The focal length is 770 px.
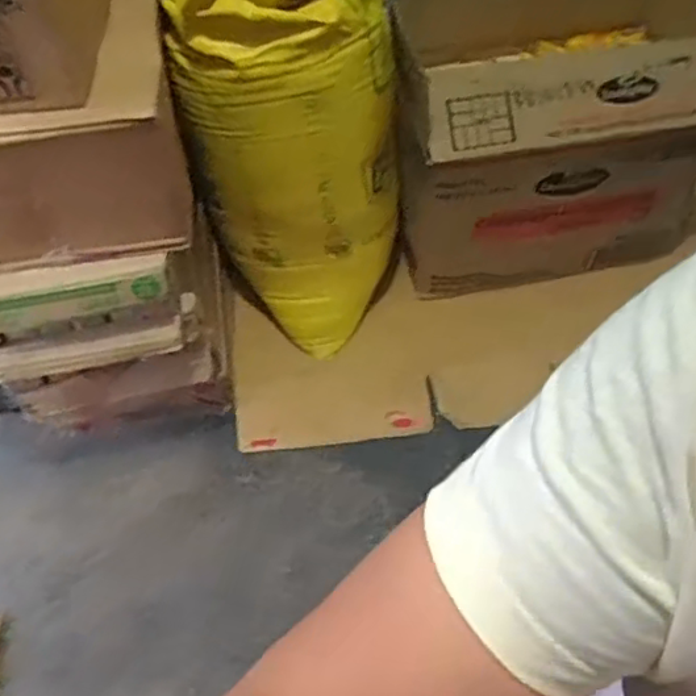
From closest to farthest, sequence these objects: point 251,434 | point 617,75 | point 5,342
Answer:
point 5,342
point 617,75
point 251,434

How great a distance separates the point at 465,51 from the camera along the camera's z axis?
107.5 cm

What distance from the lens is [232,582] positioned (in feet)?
3.097

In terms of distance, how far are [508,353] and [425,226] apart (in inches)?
8.48

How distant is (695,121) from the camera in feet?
3.090

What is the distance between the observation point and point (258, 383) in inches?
43.61

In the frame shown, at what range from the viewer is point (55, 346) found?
0.852 metres

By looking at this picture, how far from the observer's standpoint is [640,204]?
1072 millimetres

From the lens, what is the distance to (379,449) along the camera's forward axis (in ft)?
3.284

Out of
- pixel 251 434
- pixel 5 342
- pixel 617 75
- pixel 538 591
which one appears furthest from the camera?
pixel 251 434

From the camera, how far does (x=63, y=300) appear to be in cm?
80.7

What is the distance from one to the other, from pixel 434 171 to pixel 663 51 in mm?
319

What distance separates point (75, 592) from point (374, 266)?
55.3cm

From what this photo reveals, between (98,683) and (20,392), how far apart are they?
0.341 metres

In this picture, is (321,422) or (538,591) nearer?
(538,591)

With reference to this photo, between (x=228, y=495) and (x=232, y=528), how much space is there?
0.041 m

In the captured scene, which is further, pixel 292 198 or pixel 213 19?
pixel 292 198

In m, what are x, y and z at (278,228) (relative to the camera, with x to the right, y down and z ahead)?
(-0.088, -0.151, 0.973)

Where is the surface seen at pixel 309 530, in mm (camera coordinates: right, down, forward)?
(-47, 226, 961)

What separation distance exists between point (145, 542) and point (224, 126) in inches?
19.89

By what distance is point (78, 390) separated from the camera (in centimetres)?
92.1

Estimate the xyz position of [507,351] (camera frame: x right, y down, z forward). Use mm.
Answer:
(226, 6, 1089)

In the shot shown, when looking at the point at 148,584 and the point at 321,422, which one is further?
the point at 321,422
